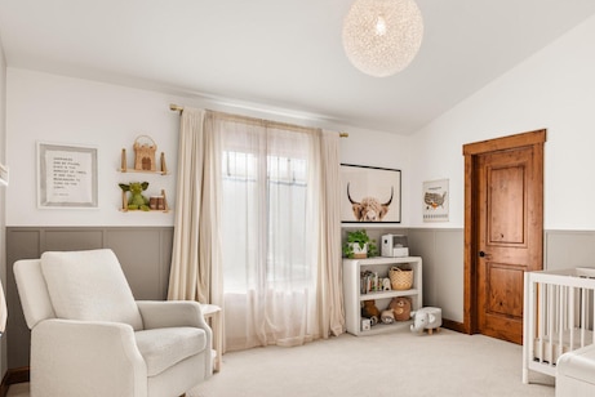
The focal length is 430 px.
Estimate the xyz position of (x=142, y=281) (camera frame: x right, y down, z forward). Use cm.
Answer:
(-127, 69, 356)

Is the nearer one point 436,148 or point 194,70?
point 194,70

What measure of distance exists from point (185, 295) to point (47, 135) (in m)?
1.58

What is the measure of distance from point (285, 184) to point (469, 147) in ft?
6.37

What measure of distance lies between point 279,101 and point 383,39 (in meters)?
1.98

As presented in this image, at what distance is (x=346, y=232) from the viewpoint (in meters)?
4.69

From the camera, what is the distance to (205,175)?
12.3ft

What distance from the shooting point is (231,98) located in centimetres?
400

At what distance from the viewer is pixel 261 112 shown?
13.9ft

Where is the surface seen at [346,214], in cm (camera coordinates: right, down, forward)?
(54, 18, 463)

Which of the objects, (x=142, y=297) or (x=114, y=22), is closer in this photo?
(x=114, y=22)

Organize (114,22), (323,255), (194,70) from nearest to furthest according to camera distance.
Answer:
(114,22) → (194,70) → (323,255)

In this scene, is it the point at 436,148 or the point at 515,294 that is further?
the point at 436,148

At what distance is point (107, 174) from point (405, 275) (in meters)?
3.13

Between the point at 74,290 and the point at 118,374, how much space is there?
2.10ft

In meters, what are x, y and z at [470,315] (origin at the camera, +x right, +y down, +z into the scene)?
(1.81, 1.22, 4.27)

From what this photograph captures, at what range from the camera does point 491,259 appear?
420 centimetres

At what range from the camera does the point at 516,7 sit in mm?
3138

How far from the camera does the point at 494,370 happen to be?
314 cm

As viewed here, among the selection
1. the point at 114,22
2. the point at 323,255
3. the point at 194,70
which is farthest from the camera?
the point at 323,255

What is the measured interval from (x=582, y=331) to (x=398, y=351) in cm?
157

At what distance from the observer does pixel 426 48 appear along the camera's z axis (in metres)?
3.50

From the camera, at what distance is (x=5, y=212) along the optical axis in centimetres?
318
